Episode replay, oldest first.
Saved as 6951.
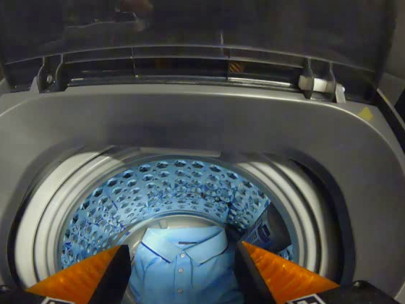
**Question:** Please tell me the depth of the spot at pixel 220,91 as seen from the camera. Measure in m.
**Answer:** 0.151

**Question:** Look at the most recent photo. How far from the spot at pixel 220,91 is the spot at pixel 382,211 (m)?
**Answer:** 0.147

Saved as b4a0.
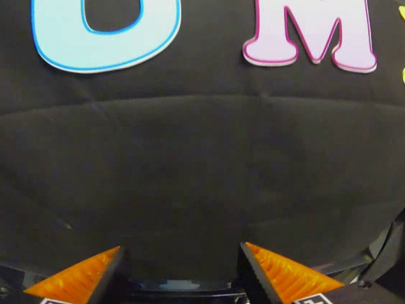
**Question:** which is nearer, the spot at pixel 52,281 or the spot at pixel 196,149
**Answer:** spot at pixel 52,281

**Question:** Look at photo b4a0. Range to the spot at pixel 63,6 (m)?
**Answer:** 0.315

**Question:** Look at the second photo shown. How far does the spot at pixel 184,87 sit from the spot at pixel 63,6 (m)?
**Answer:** 0.320

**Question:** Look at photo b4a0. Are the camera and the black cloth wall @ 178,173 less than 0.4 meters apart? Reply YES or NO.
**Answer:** NO

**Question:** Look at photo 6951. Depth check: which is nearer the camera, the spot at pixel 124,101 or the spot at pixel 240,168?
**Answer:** spot at pixel 124,101

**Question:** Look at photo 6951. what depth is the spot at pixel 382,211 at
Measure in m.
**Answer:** 0.123

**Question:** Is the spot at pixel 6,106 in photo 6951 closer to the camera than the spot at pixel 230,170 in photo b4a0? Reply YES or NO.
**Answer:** YES

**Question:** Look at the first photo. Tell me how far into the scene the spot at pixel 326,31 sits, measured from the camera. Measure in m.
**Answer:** 0.132

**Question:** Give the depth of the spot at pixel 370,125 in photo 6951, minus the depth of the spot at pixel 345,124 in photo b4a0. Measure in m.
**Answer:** -0.385

